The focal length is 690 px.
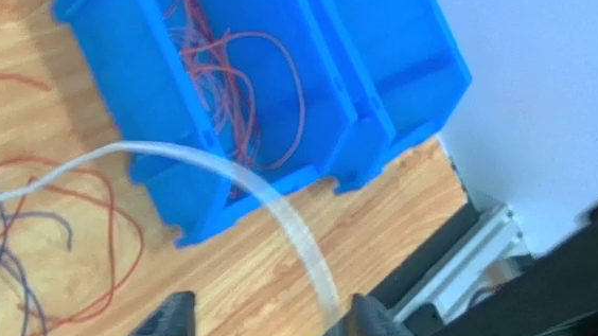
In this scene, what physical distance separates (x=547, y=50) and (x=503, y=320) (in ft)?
2.219

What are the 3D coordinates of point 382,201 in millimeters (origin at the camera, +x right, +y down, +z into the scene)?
(87, 37, 727)

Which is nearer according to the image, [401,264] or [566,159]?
[401,264]

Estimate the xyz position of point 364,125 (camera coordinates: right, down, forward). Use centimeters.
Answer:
(5.5, -3.5, 59.2)

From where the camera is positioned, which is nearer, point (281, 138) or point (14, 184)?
point (14, 184)

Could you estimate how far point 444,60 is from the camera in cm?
68.3

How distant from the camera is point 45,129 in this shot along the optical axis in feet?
1.655

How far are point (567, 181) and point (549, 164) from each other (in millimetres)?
28

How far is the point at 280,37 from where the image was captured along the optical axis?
573 mm

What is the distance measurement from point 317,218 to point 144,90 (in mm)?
233

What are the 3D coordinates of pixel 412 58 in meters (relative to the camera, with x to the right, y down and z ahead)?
(0.113, -0.108, 0.704)

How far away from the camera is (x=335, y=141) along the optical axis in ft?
1.876

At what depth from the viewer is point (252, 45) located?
59.7 centimetres

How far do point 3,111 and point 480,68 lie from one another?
0.547m

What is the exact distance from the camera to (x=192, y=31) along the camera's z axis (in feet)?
2.004

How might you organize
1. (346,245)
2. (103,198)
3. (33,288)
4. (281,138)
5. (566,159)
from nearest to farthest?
(33,288)
(103,198)
(281,138)
(346,245)
(566,159)

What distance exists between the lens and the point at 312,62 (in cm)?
55.9

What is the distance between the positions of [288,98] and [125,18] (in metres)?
0.162

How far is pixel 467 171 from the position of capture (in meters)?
0.893

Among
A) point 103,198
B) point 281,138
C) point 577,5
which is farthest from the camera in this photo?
point 577,5

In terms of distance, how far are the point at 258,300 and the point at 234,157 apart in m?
0.127

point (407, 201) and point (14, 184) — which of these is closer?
point (14, 184)

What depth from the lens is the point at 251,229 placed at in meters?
0.606
